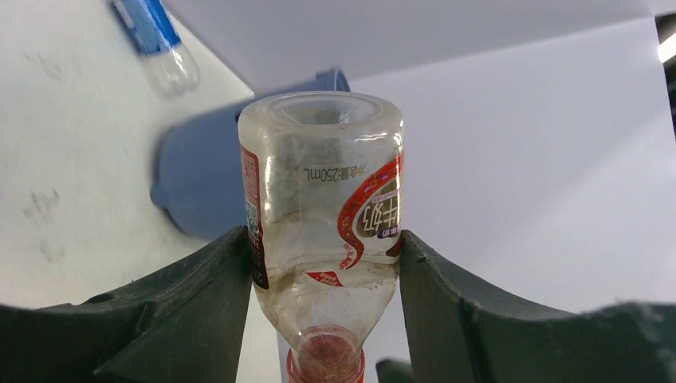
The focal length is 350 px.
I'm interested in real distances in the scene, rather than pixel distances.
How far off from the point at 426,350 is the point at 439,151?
77.7cm

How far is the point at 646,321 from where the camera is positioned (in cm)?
3.2

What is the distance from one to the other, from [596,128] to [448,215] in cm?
37.9

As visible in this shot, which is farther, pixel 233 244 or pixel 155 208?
pixel 155 208

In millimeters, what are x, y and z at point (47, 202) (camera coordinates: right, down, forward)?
(-279, 6, 329)

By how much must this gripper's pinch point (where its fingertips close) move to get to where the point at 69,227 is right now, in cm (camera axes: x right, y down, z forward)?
(-26.6, 1.5, 19.8)

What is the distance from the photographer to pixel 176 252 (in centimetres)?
49.9

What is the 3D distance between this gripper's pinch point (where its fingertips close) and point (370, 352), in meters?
0.725

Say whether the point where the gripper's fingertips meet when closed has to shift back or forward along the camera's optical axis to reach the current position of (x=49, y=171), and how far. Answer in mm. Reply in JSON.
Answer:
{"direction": "forward", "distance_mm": 187}

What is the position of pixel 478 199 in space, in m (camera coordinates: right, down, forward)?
(0.332, 0.007, 0.800)

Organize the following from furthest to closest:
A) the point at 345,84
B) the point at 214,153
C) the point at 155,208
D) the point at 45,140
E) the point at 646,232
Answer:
the point at 646,232 > the point at 345,84 > the point at 155,208 > the point at 214,153 > the point at 45,140

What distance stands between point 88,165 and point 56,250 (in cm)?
10.0

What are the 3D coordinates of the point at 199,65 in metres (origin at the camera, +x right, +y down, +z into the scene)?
(-0.256, -0.244, 0.644)

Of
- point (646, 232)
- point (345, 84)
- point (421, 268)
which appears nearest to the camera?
point (421, 268)

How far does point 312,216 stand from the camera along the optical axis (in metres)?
0.120

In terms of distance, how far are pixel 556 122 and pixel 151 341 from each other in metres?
0.917

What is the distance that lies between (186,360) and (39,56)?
0.414m

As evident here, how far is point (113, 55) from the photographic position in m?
0.440

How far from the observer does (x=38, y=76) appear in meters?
0.341

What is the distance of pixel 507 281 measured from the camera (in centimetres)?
77.6

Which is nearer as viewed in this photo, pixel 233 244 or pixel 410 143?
pixel 233 244

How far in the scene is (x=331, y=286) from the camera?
13.4 centimetres

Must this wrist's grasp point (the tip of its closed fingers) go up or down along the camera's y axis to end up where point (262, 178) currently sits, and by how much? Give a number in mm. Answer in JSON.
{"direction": "up", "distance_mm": 23}

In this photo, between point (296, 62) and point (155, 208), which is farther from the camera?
point (296, 62)

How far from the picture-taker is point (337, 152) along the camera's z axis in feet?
0.354

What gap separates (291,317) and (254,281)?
0.021m

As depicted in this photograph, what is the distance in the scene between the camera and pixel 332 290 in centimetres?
13.5
